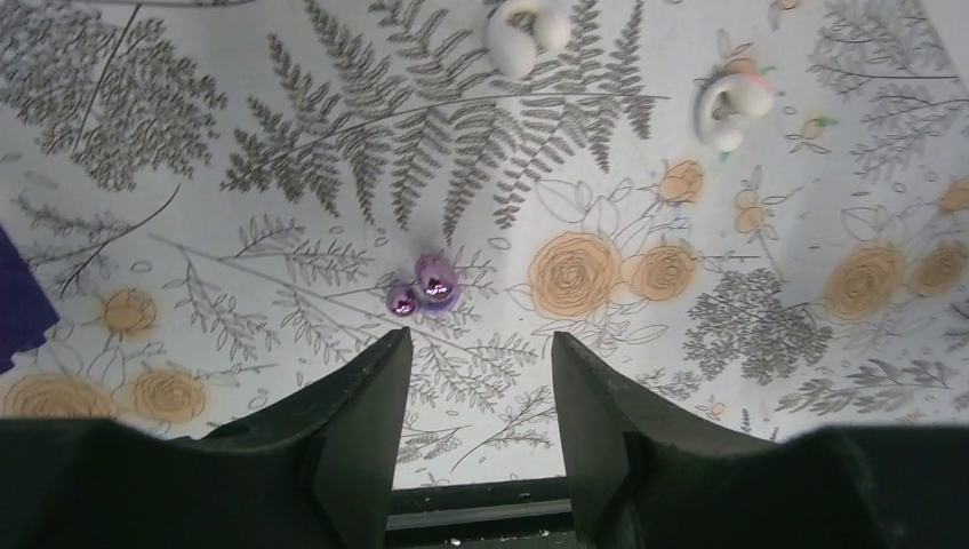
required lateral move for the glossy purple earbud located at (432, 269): left
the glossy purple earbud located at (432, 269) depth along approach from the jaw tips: 5 cm
